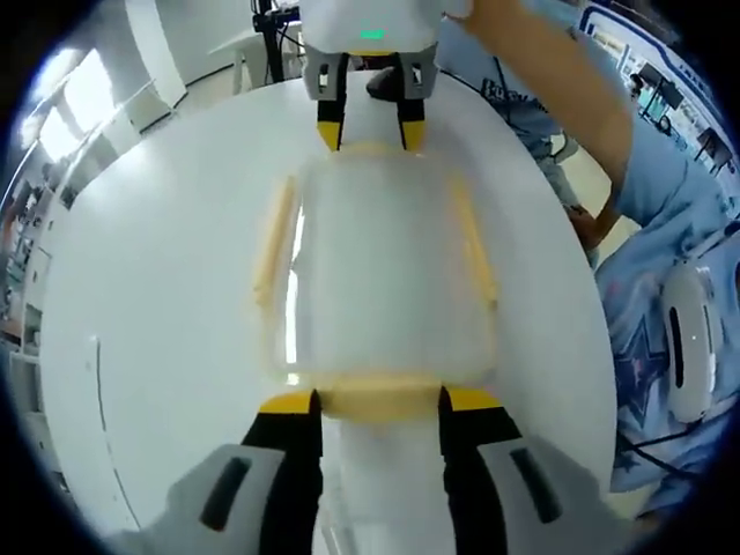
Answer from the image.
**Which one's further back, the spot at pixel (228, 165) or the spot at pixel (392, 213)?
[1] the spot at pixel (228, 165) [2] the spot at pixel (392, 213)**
[1]

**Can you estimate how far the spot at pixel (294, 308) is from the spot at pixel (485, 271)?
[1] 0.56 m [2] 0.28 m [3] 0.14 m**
[3]

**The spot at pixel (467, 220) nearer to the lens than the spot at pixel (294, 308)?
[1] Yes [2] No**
[2]

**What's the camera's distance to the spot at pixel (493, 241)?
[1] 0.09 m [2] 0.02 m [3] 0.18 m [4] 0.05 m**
[3]

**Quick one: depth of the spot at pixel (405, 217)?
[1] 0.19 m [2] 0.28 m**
[1]

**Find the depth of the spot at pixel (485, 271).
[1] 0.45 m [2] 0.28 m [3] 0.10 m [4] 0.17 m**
[4]

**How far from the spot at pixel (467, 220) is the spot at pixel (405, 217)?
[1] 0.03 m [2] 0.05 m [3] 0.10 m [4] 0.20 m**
[2]

